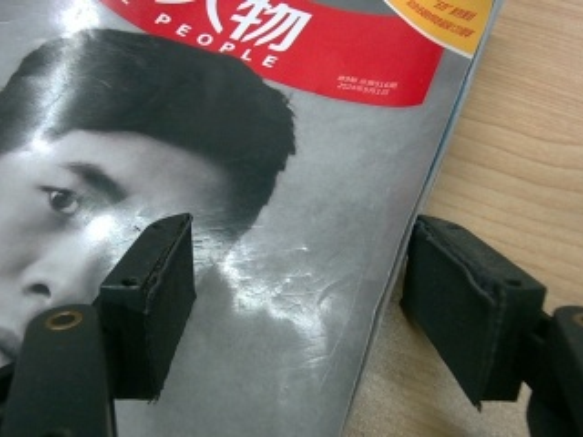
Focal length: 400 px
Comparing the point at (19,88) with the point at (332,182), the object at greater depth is the point at (19,88).
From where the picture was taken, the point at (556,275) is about 0.112 m away.
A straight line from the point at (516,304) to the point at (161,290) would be 0.058 m long.
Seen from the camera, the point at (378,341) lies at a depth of 0.095 m.
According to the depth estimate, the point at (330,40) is 0.137 m from the camera.
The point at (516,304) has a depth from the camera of 0.065 m.
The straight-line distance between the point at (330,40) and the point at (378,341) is 0.100 m.
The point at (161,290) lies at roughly 0.067 m from the camera.
